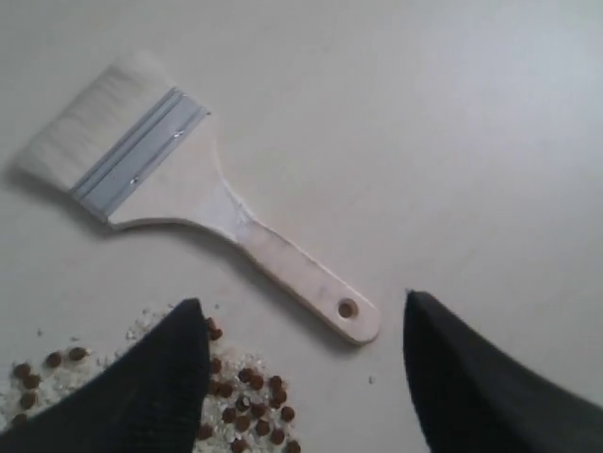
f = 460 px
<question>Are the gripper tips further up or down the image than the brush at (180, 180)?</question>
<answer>In the image, the gripper tips appear further down.</answer>
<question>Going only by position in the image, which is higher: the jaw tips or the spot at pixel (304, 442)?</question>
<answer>In the image, the jaw tips appear higher than the spot at pixel (304, 442).</answer>
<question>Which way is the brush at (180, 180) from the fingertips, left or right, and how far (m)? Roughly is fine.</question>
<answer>Should be 0.08 metres to the left.</answer>
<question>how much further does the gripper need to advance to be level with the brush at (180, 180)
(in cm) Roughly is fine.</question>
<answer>About 17 centimetres, forward only.</answer>
